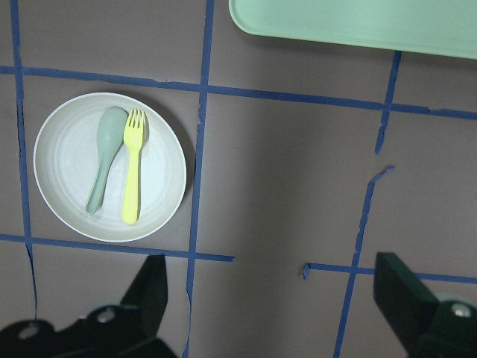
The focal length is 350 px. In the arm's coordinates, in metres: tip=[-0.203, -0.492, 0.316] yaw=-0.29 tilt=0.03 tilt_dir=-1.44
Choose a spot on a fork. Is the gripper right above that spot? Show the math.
Fork: pixel (133, 175)
Spot straight below the gripper: (255, 151)
Offset right in the image ≈ -0.162 m
Offset up in the image ≈ -0.027 m
Image right, in the arm's axes = (cos(yaw), sin(yaw)) = (cos(-0.29), sin(-0.29)) = (0.958, -0.286)
Image up, in the arm's axes = (-sin(yaw), cos(yaw)) = (0.286, 0.958)
Move = offset right × image right + offset up × image up = -0.162 × (0.958, -0.286) + (-0.027) × (0.286, 0.958) = (-0.163, 0.020) m
New position = tip + move = (-0.203, -0.492) + (-0.163, 0.020) = (-0.366, -0.472) m
Distance to move = √((-0.163)² + 0.020²) = 0.164 m
Lined up (within 0.02 m)? 0.164 ≥ 0.02, so no
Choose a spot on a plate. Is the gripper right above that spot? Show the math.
Plate: pixel (68, 171)
Spot straight below the gripper: (255, 151)
Offset right in the image ≈ -0.255 m
Offset up in the image ≈ -0.025 m
Image right, in the arm's axes = (cos(yaw), sin(yaw)) = (cos(-0.29), sin(-0.29)) = (0.958, -0.286)
Image up, in the arm's axes = (-sin(yaw), cos(yaw)) = (0.286, 0.958)
Move = offset right × image right + offset up × image up = -0.255 × (0.958, -0.286) + (-0.025) × (0.286, 0.958) = (-0.251, 0.049) m
New position = tip + move = (-0.203, -0.492) + (-0.251, 0.049) = (-0.454, -0.443) m
Distance to move = √((-0.251)² + 0.049²) = 0.256 m
Lined up (within 0.02 m)? 0.256 ≥ 0.02, so no
